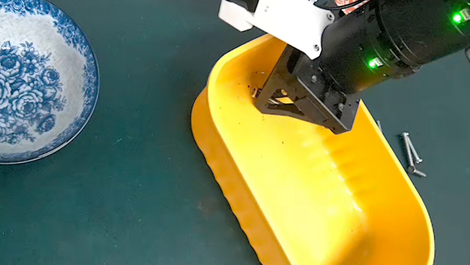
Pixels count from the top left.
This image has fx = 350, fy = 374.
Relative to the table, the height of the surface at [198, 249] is 0.0 cm.
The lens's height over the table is 29.2 cm.
